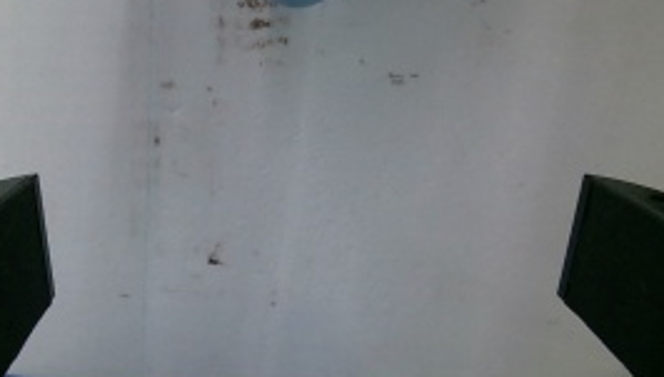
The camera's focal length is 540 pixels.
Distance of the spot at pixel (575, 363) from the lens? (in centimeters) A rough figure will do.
Approximately 33 centimeters
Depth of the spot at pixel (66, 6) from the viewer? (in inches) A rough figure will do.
Approximately 11 inches
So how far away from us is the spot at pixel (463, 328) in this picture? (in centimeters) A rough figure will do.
Approximately 32 centimeters
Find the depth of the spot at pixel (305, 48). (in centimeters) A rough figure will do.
Approximately 30 centimeters
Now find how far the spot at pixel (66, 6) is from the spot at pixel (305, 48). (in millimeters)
Approximately 135 millimeters
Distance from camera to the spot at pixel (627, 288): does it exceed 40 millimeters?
Yes
